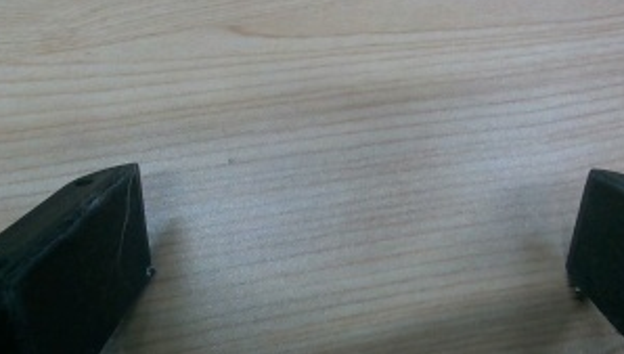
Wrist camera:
The point at (x=321, y=53) lies at roughly 11.9 cm from the camera.
Between the point at (x=47, y=5) and the point at (x=298, y=321), the distance is 11.1 cm.
When the point at (x=246, y=78) and the point at (x=447, y=311) are compared by distance to the camera, the closer is the point at (x=447, y=311).
From the lens, the point at (x=65, y=174) is about 10.5 cm away.
